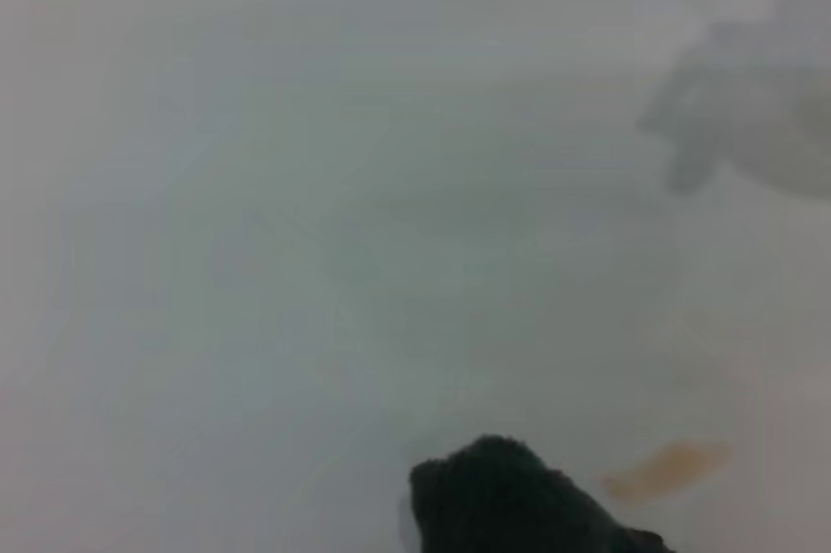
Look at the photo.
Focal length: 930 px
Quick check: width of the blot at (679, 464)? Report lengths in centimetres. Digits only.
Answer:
1.0
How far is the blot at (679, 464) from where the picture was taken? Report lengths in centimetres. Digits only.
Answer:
23.3
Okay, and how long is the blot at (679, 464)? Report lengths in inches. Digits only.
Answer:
1.2
